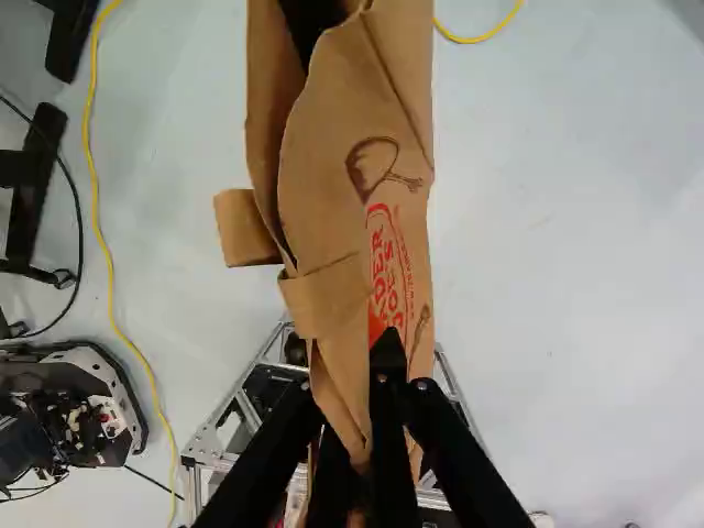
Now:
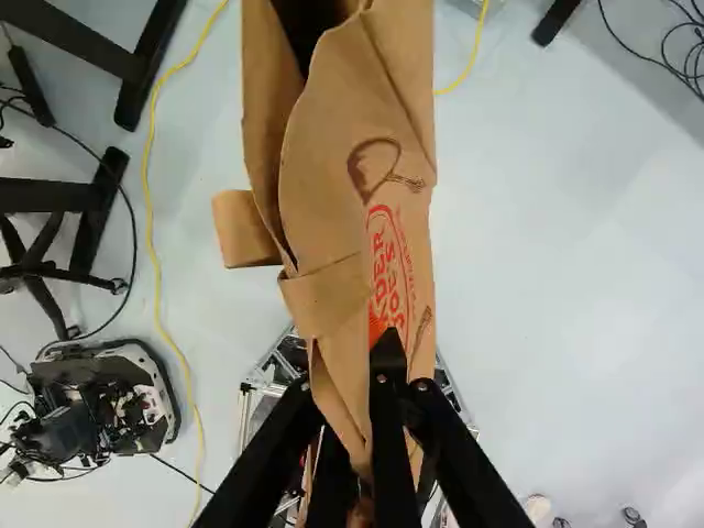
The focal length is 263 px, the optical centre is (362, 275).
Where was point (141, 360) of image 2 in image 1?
[95, 366]
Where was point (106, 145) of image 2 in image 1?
[37, 101]
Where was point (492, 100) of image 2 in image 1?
[539, 56]
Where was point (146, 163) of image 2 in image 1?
[88, 125]
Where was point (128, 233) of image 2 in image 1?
[71, 214]
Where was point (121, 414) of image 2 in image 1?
[75, 428]
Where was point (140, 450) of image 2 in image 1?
[102, 463]
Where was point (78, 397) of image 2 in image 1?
[26, 406]
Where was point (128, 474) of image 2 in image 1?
[96, 480]
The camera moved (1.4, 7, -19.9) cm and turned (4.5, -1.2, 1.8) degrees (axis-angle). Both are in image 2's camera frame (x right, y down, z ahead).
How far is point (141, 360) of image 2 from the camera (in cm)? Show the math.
In image 1: (95, 366)
Lens distortion: too large to triangulate
Depth by eye ≈ 112.9 cm
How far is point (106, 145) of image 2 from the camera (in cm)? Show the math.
In image 1: (37, 101)
Lens distortion: too large to triangulate
Depth by eye ≈ 101.8 cm
